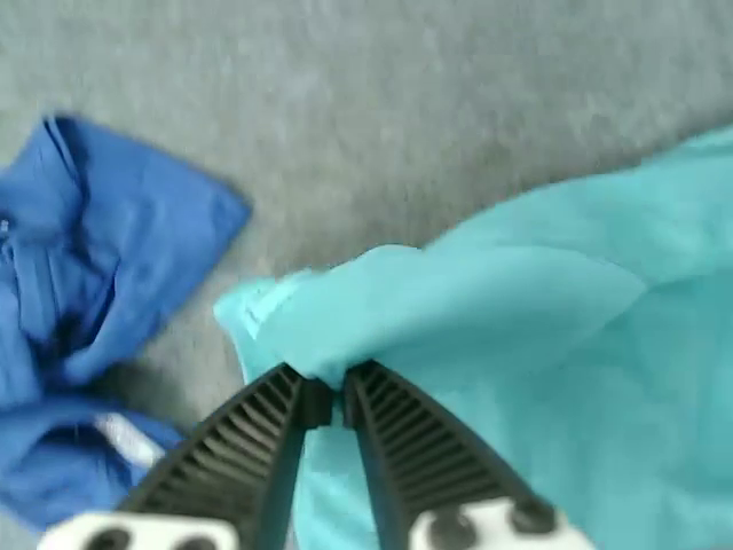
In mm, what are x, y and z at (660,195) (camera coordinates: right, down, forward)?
(117, -33, 206)

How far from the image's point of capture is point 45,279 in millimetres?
252

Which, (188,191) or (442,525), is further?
(188,191)

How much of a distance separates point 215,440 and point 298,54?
253 millimetres

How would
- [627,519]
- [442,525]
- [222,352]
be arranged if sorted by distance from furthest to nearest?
[222,352] → [627,519] → [442,525]

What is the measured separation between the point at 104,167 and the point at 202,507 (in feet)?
0.825

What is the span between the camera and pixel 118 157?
0.282 metres

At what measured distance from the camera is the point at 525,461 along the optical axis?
22.7cm

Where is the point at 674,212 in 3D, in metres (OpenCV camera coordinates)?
(0.124, -0.026, 0.208)

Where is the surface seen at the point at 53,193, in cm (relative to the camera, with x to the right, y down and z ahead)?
(-16.3, -4.4, 27.2)

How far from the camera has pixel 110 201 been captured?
0.279 m

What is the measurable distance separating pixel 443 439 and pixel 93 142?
26.9 centimetres

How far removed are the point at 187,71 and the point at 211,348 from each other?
6.27 inches

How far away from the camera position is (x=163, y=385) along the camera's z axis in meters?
0.273

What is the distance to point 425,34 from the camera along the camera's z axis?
291mm

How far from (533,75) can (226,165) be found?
175 mm

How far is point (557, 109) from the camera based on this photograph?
0.278 metres

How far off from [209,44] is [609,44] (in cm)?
22.4

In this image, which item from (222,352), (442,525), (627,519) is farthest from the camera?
(222,352)

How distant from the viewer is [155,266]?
10.55 inches

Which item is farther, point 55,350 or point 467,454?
point 55,350

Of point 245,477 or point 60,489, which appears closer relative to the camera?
point 245,477

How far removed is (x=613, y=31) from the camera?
0.283m
